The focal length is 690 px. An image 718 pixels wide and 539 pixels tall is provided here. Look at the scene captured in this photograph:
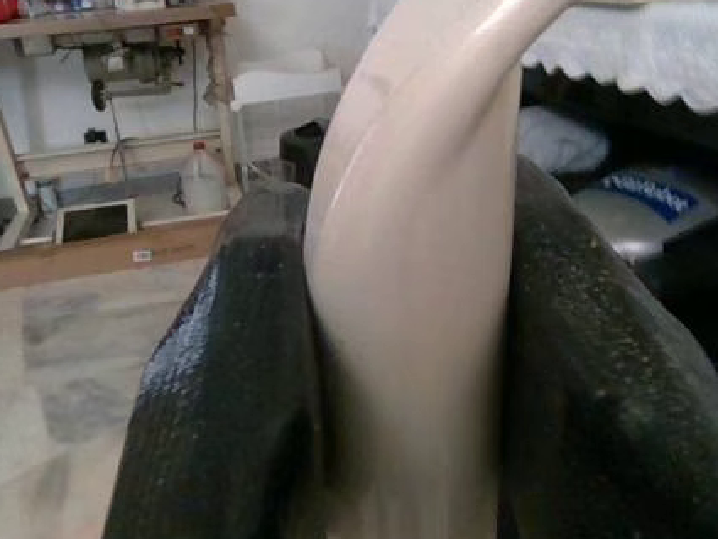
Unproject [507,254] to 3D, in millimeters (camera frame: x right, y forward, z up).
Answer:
(14, 67, 2)

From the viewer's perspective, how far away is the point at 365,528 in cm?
7.6

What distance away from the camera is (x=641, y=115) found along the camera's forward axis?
888 millimetres

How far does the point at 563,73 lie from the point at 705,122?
251mm

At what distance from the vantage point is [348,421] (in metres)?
0.071

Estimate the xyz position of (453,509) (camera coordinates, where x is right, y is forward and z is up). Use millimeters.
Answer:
(10, 75, -25)

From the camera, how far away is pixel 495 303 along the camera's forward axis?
67mm

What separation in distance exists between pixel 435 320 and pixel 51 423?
1.352 meters

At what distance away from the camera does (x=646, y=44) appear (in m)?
0.834

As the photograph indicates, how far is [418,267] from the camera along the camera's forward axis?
6.2 centimetres

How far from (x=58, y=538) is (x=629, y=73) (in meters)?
1.033

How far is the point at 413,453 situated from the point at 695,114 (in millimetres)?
866

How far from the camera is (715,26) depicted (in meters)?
0.748

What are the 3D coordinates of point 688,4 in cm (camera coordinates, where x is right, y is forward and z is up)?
(38.2, 79.3, 30.9)

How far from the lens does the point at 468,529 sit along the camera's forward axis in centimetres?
7.6

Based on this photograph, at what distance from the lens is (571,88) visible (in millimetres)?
1004
